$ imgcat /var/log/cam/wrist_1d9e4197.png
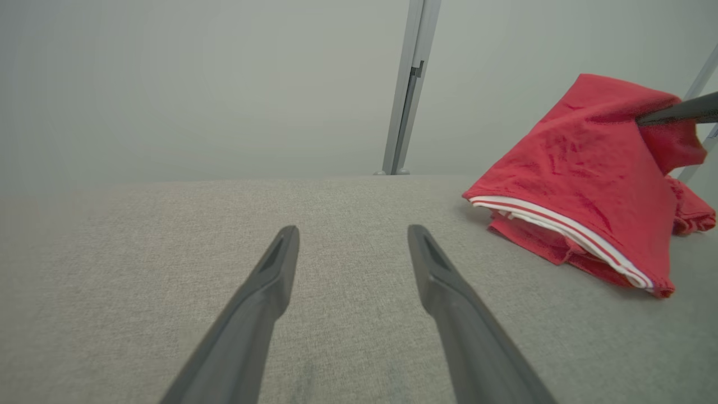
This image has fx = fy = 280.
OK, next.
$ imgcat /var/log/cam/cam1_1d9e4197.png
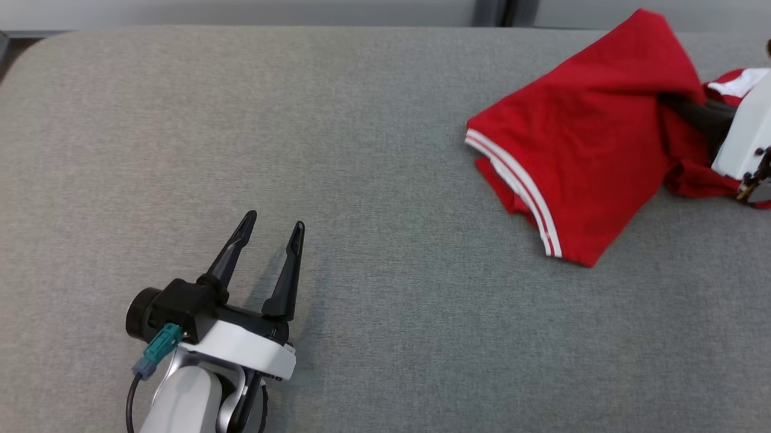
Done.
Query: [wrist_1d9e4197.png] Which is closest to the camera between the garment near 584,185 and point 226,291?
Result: Between point 226,291 and the garment near 584,185, the nearer to the camera turns out to be point 226,291.
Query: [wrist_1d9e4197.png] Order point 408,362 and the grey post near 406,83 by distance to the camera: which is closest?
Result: The nearer to the camera, of point 408,362 and the grey post near 406,83, is point 408,362.
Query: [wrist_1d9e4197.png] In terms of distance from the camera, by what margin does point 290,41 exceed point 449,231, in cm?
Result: How much farther point 290,41 is than point 449,231 from the camera: 23.4 centimetres.
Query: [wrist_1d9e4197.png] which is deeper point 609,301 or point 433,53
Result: Of point 609,301 and point 433,53, the more distant from the viewpoint is point 433,53.
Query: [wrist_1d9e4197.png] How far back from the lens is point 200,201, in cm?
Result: The distance between the lens and point 200,201 is 29.6 centimetres.
